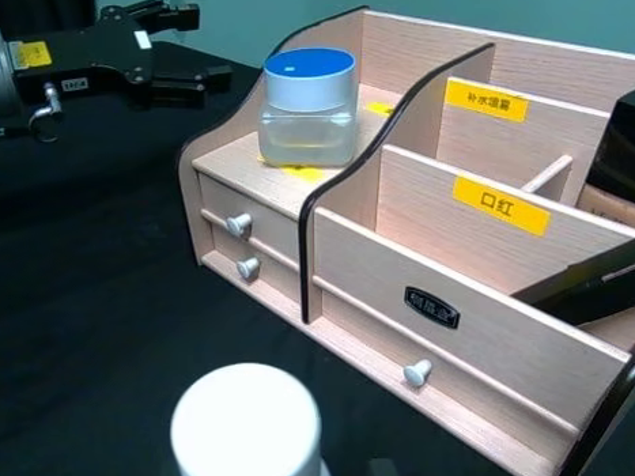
true width of the small container at pixel [309, 108]: 54 mm
measured depth of the blue lid: 312 mm
